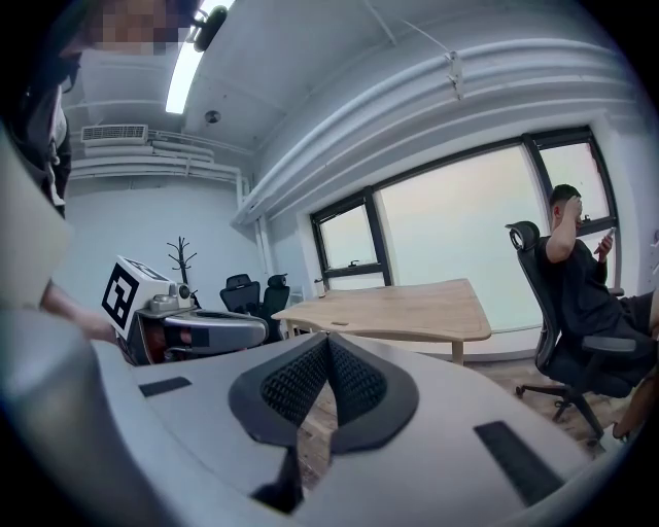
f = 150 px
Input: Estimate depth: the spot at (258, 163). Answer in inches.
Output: 88.5 in
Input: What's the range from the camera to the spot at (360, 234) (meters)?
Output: 1.762 m
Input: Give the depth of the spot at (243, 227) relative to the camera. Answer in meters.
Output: 2.355 m
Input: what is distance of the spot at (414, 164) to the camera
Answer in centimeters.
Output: 116.7 cm
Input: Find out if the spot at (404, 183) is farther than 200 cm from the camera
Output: no
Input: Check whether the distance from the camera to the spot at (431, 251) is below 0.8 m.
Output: no
